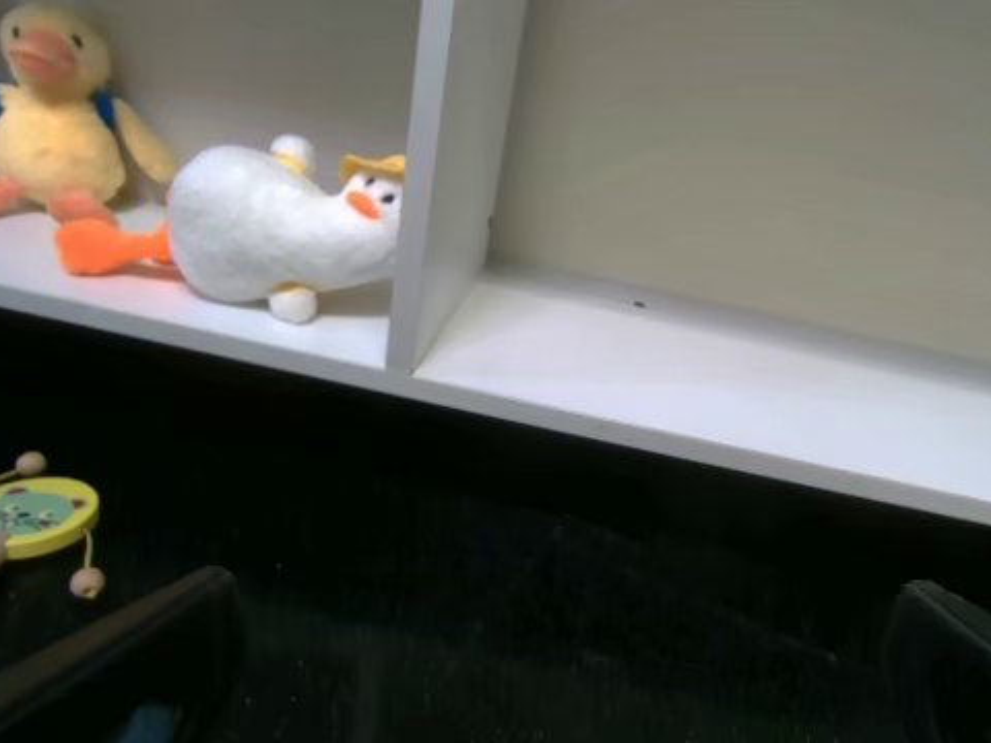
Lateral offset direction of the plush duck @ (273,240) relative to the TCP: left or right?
Left

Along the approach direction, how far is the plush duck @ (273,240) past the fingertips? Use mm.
237 millimetres

